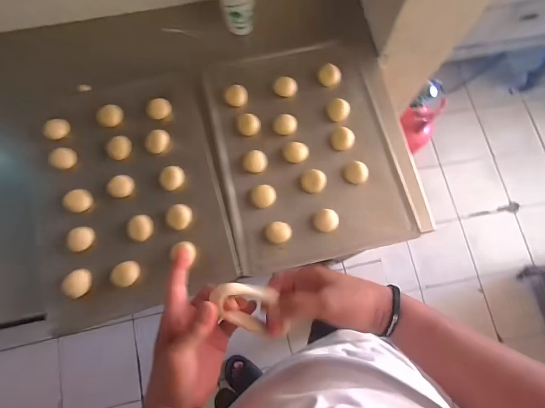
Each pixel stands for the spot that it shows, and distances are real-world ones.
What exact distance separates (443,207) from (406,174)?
1275mm

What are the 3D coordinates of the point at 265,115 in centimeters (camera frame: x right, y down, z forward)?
(-1.5, -17.9, 66.6)

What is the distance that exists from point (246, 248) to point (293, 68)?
0.383m

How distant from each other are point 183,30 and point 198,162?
0.334 meters

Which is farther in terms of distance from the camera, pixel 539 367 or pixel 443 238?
pixel 443 238

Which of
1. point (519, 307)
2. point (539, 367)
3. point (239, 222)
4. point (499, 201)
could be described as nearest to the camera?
point (539, 367)

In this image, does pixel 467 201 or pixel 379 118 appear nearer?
pixel 379 118

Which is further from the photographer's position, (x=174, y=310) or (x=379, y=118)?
(x=379, y=118)

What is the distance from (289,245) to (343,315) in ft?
0.845

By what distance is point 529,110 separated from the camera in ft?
5.951

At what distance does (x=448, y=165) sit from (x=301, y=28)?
1.520 meters

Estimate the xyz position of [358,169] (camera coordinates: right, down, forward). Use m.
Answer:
(0.158, -0.064, 0.607)

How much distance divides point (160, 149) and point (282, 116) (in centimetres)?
24.5

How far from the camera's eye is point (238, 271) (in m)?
0.578

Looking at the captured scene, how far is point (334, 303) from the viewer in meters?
0.345

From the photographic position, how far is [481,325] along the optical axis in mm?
1569

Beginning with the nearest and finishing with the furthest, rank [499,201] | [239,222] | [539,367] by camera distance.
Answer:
1. [539,367]
2. [239,222]
3. [499,201]

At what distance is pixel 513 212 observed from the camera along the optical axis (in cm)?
162.6

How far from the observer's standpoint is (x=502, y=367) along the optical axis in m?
0.315

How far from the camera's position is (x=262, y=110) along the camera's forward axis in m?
0.672

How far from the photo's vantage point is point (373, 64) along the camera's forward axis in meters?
0.687

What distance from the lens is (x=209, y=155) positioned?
2.095 feet

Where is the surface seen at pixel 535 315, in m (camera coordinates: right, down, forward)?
(1.173, 0.498, 1.470)
